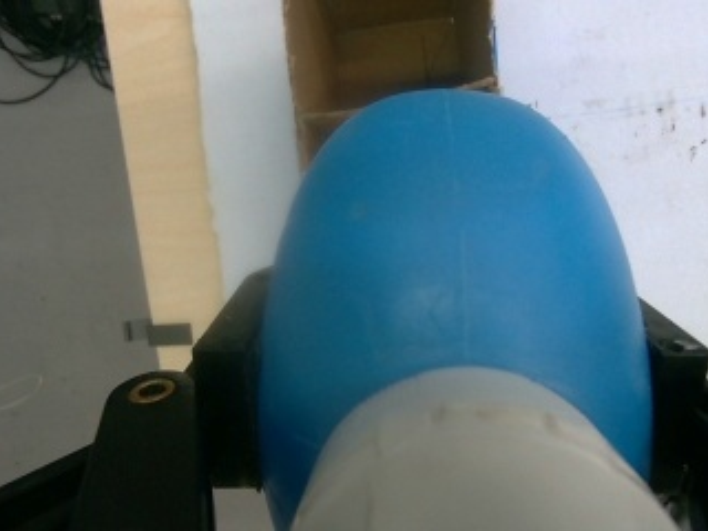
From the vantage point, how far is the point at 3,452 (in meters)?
1.272

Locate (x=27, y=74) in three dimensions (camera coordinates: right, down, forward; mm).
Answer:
(-757, -445, 1144)

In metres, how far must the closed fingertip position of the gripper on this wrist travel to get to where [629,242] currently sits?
0.335

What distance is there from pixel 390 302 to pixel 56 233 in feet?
4.355

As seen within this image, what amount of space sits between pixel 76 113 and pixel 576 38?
1137mm

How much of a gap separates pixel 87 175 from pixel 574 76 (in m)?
1.120

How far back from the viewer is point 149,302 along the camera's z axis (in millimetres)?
464

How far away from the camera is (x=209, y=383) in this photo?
0.075m

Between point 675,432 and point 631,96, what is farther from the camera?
point 631,96

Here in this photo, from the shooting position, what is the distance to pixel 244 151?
42.3cm

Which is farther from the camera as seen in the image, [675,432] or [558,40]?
[558,40]

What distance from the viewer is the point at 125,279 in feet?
3.819

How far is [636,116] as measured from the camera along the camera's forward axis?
36.3 cm

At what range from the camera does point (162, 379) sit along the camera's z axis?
7.4 centimetres

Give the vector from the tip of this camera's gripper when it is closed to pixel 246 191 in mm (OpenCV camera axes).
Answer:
(-109, -73, 314)

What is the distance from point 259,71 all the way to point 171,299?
0.222 metres

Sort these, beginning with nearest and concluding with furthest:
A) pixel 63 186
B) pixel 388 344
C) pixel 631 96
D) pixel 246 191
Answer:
pixel 388 344 < pixel 631 96 < pixel 246 191 < pixel 63 186

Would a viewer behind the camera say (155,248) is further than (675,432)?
Yes

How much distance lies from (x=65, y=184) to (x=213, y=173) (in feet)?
3.045

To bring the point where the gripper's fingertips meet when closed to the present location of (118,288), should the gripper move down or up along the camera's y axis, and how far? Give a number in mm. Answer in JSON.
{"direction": "down", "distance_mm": 48}

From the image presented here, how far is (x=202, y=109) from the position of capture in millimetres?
425

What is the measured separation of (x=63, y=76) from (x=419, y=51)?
107.4 centimetres

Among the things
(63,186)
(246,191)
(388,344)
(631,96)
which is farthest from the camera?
(63,186)

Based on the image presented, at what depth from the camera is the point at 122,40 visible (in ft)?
1.428

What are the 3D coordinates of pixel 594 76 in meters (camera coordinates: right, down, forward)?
(0.187, -0.148, 0.365)

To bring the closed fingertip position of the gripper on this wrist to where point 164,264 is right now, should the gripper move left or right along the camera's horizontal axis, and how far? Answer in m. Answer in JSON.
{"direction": "left", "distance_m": 0.190}

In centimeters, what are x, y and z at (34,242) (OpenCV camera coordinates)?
(-77.3, -5.7, 119.3)
